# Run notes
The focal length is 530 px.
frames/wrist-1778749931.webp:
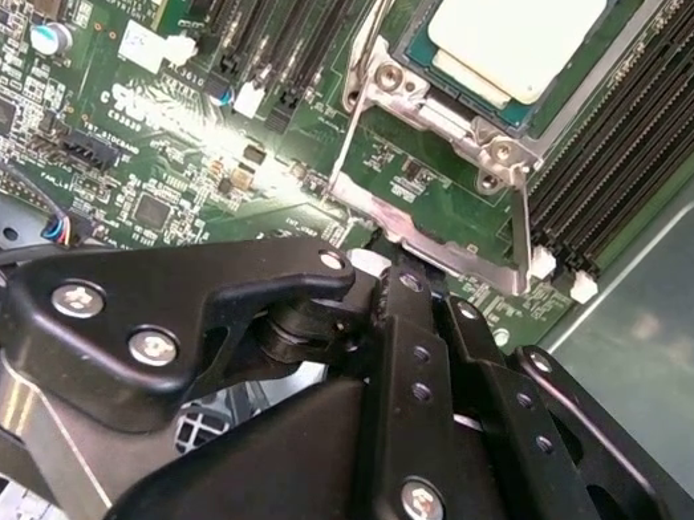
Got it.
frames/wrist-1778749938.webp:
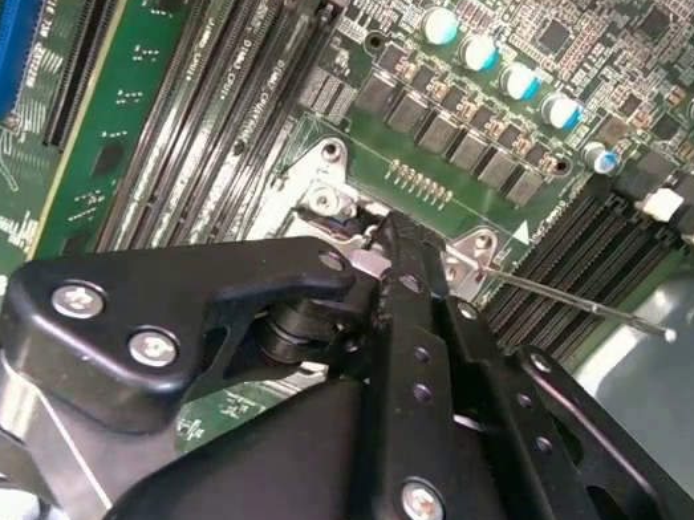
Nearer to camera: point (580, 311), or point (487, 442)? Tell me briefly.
Point (487, 442), by the look of it.

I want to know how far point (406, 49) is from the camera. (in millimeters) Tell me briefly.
Roughly 143 millimetres.

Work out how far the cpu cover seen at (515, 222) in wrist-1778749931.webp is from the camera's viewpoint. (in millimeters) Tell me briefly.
Around 192 millimetres.

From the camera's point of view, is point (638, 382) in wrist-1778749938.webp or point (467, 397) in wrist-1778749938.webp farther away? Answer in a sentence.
Point (638, 382) in wrist-1778749938.webp is farther.

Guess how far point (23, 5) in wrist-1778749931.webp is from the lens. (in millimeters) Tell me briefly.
Around 168 millimetres.

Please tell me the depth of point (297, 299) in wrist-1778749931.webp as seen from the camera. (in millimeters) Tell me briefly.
Roughly 107 millimetres.

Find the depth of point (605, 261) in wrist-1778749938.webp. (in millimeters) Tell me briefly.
Roughly 168 millimetres.

